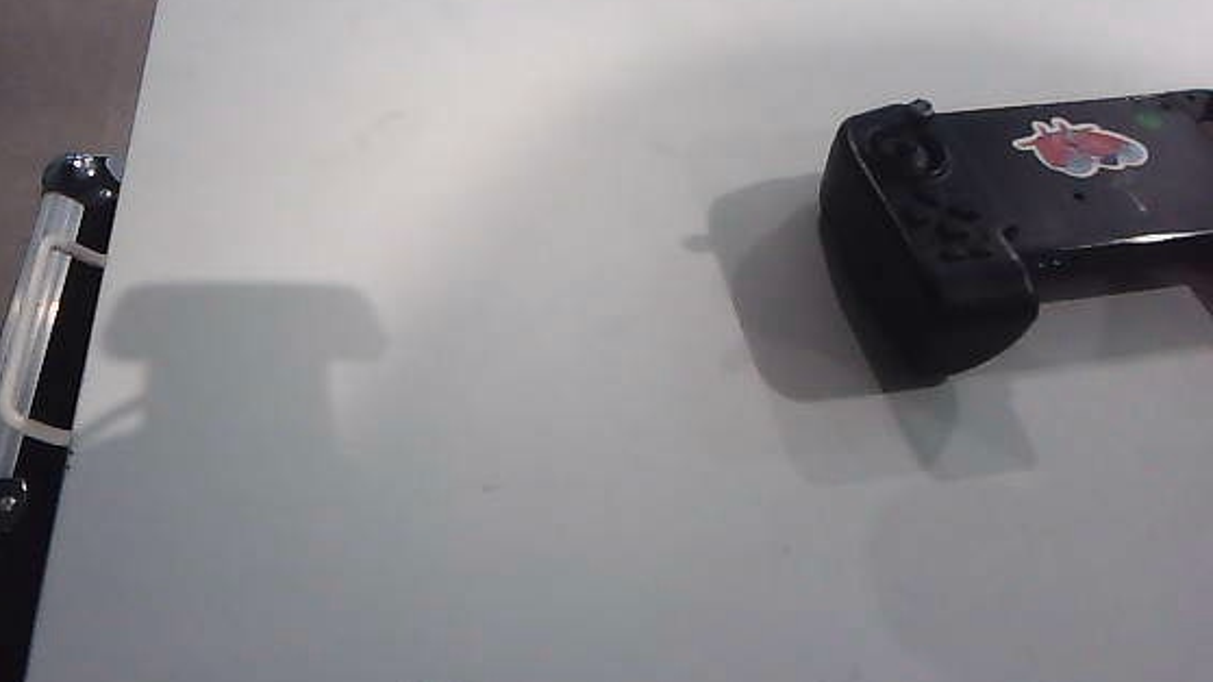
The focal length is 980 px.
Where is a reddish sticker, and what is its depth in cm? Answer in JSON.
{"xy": [1085, 148], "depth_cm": 38.6}
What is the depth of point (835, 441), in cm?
32.9
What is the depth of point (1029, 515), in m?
0.32
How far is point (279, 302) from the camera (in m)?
0.35
